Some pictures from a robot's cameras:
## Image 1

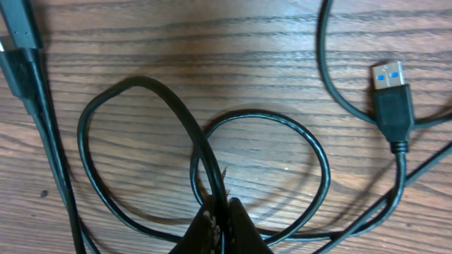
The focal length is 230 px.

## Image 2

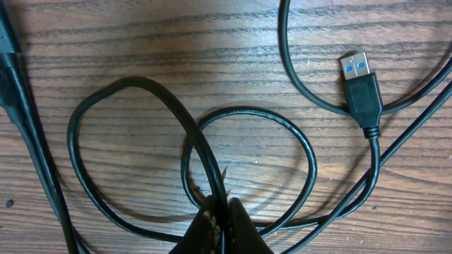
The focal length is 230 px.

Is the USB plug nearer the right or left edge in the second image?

Right.

